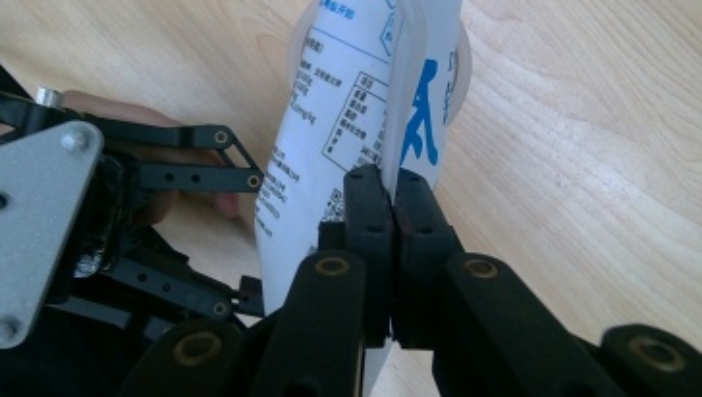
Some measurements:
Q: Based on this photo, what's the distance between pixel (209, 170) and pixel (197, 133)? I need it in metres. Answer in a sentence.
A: Measured in 3D, the distance from pixel (209, 170) to pixel (197, 133) is 0.015 metres.
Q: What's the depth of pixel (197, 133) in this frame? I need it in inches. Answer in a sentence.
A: The distance between the lens and pixel (197, 133) is 6.5 inches.
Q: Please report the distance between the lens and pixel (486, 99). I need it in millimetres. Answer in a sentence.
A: In this image, the depth of pixel (486, 99) is roughly 268 millimetres.
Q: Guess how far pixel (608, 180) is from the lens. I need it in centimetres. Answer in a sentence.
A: From the lens, pixel (608, 180) is about 27.0 centimetres away.
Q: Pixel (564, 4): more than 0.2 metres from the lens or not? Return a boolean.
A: true
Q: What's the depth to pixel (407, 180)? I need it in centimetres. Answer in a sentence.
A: From where the picture was taken, pixel (407, 180) is about 10.7 centimetres away.
